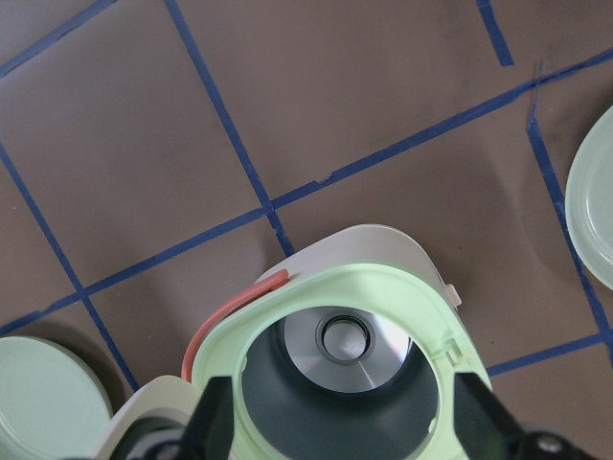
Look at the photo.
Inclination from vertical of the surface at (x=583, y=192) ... 72 deg
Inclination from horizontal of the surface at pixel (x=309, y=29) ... 0 deg
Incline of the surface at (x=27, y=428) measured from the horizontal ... 7 deg
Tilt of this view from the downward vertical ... 18 deg
